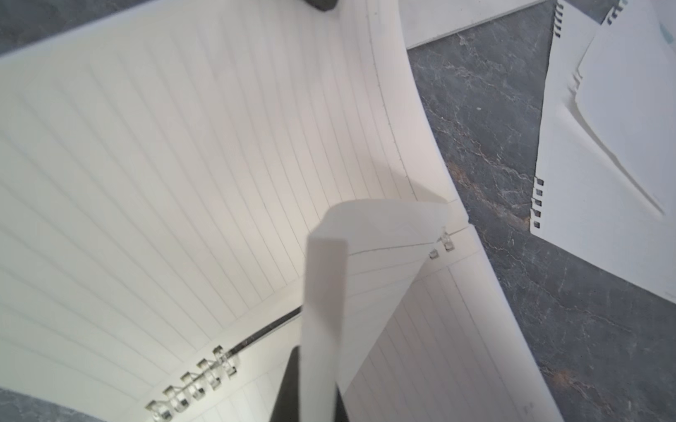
Which is closer to the camera if you compare pixel (632, 316) and pixel (310, 409)?
A. pixel (632, 316)
B. pixel (310, 409)

B.

What's nearer the camera in this picture, pixel (466, 364) or pixel (615, 339)?
A. pixel (466, 364)
B. pixel (615, 339)

A.

Which sits in front relative to the camera, pixel (435, 108) or pixel (636, 93)?
A. pixel (636, 93)
B. pixel (435, 108)

B.

Please tell me the depth of pixel (625, 321) as seen from the camera.
A. 266 millimeters
B. 170 millimeters

A.

From pixel (435, 108), how far is pixel (625, 321)?
A. 491 millimeters
B. 236 millimeters

B.

Report the point-to-point distance between pixel (615, 339) and pixel (466, 364).
A. 151 millimeters
B. 215 millimeters
C. 106 millimeters
D. 75 millimeters

A.

